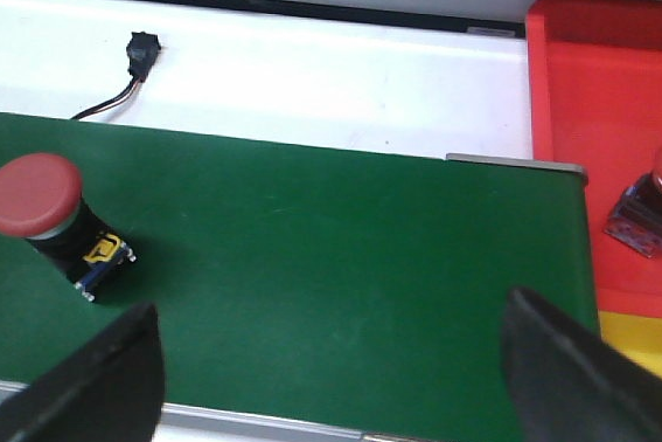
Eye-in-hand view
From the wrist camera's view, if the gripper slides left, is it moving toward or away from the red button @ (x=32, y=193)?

Toward.

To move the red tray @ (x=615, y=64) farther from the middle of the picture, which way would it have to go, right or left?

Right.

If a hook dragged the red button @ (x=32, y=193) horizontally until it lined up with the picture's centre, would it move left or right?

Right.

